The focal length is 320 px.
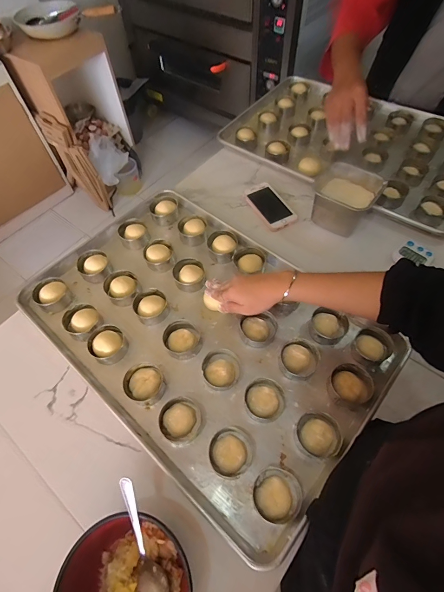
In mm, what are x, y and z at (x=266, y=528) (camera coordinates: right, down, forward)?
(58, 302, 411)

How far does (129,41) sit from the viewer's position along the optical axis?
1.92 meters

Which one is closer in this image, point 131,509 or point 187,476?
point 131,509

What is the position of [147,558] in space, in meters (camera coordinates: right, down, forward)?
(-0.088, 0.311, 0.374)

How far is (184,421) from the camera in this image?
466 mm

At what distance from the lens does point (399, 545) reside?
0.589 ft

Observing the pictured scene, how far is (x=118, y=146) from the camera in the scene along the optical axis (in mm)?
1886

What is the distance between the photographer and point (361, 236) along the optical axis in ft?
2.17

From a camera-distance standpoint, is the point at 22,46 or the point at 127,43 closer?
the point at 22,46

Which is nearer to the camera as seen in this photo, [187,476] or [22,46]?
[187,476]

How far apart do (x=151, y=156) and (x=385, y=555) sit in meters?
2.39

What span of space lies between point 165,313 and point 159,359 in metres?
0.09

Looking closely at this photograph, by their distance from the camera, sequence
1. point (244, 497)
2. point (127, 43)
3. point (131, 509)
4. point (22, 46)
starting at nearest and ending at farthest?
1. point (131, 509)
2. point (244, 497)
3. point (22, 46)
4. point (127, 43)

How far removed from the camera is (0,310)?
5.053 feet

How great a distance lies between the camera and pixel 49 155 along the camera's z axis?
5.597ft

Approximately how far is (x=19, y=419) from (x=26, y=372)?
0.07 m

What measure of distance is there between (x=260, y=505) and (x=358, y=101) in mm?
657

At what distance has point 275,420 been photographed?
0.48 meters

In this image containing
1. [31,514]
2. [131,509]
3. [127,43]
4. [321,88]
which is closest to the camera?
[131,509]

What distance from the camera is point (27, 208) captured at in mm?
1788

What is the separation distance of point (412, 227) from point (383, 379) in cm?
33.6

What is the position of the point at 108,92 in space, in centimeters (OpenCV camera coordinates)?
(-61.1, -109.2, 169.6)

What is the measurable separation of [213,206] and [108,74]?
1.38 m
